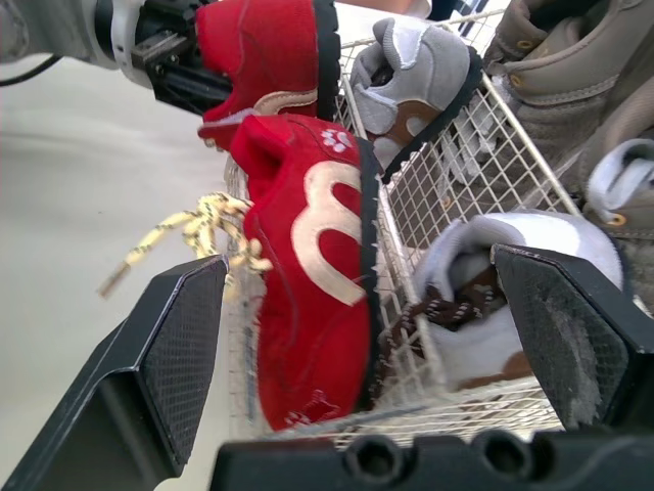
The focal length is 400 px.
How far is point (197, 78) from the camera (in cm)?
21.7
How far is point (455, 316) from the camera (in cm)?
14.9
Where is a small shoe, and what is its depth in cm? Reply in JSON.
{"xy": [276, 48], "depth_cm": 18.7}
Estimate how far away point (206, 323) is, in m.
0.085
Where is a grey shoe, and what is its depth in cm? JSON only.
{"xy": [414, 79], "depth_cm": 22.1}
